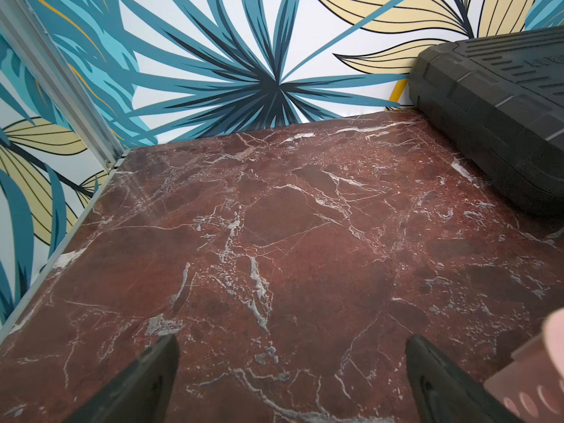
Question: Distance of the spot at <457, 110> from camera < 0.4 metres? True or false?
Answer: True

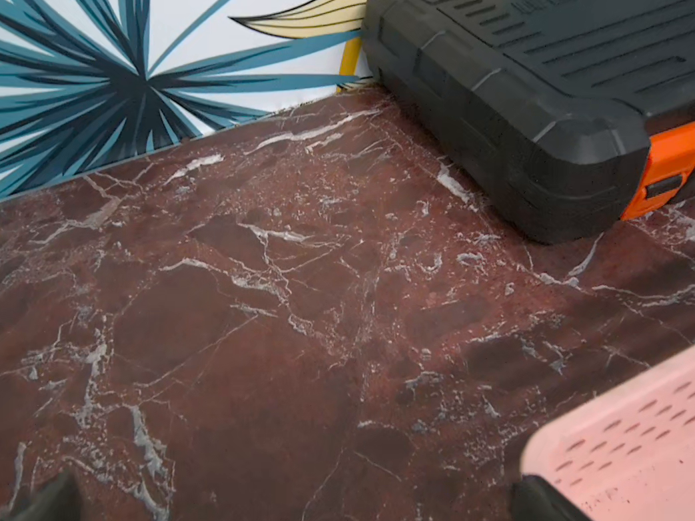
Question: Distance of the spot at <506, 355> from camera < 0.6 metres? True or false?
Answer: True

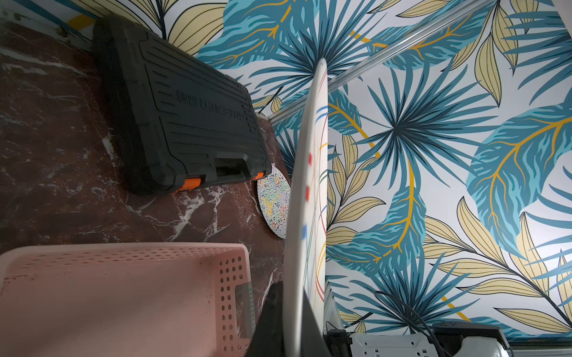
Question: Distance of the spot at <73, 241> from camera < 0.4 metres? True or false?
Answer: True

